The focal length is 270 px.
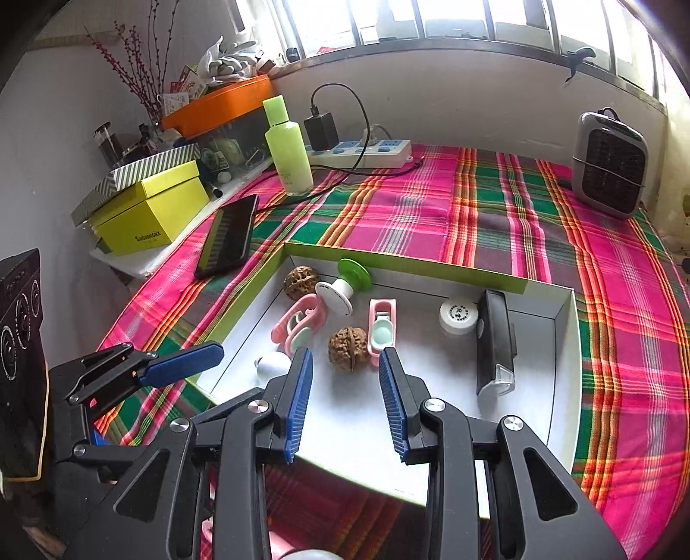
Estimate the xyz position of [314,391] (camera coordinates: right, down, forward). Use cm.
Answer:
(-2.0, 7.0, 17.0)

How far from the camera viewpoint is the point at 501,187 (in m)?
0.291

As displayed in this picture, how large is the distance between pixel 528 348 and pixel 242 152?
619 mm

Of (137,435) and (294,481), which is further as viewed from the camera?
(137,435)

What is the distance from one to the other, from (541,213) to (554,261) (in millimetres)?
88

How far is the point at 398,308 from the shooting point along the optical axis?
0.656 feet

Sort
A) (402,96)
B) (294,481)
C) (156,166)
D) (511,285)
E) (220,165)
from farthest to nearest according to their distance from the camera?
(220,165) → (402,96) → (156,166) → (511,285) → (294,481)

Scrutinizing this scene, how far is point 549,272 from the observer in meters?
0.186

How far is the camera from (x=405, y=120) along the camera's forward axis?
0.470 meters

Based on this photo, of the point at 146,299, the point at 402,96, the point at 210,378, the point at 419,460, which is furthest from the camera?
the point at 402,96

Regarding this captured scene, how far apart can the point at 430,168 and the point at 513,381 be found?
1.104ft

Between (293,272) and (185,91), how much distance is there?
538 millimetres

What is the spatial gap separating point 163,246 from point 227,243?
8.13 inches

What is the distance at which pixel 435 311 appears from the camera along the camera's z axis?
0.190 m

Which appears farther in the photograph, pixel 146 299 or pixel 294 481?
pixel 146 299

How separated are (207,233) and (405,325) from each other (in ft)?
1.108

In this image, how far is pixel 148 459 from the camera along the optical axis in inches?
1.87

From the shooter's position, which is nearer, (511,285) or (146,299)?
(511,285)

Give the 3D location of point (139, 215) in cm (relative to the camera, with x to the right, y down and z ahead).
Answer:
(-36.2, -13.1, 35.7)

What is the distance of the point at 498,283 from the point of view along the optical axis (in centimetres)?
16.2

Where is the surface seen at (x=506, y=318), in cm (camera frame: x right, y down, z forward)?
(10.2, 1.8, 14.3)

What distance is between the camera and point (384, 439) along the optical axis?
0.456 feet

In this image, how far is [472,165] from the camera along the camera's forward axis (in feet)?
1.131
